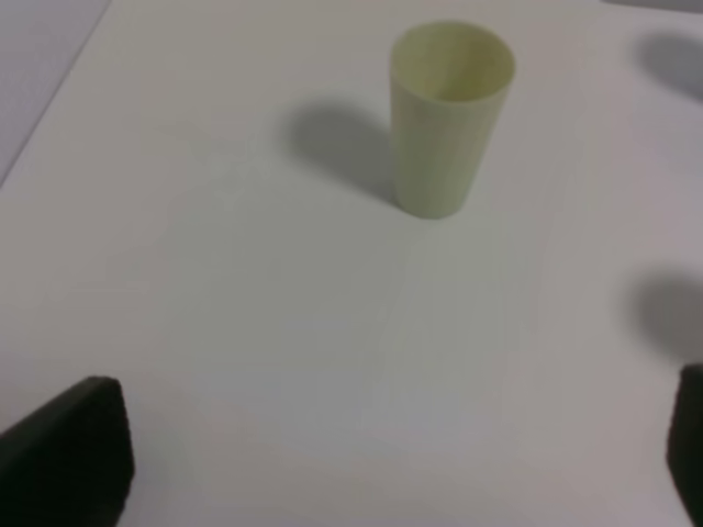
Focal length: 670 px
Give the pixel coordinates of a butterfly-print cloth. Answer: I can't see the butterfly-print cloth here.
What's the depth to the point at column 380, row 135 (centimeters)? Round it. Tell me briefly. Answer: The point at column 380, row 135 sits about 46 cm away.
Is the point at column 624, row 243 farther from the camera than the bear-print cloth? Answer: No bear-print cloth in view, so I can't say.
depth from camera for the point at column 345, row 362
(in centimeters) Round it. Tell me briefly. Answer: Estimated at 35 cm.
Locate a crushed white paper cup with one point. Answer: I'd need a view that shows the crushed white paper cup, and this one doesn't.
